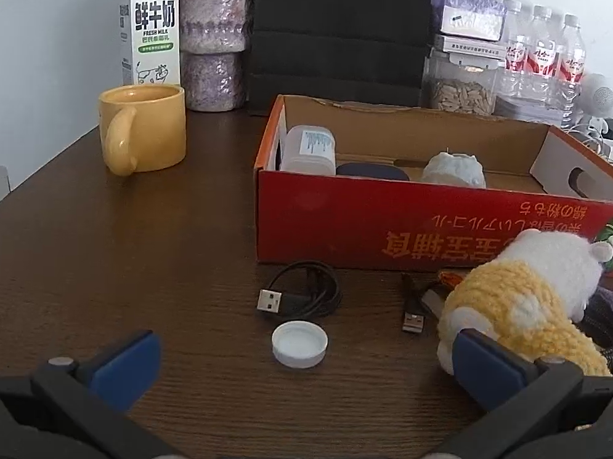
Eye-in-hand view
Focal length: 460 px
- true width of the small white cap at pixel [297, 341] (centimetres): 2.9
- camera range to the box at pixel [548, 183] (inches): 18.9
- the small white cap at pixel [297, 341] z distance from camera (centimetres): 24.5
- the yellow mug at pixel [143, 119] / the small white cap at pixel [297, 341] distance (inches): 11.6
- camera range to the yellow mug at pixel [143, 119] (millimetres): 429
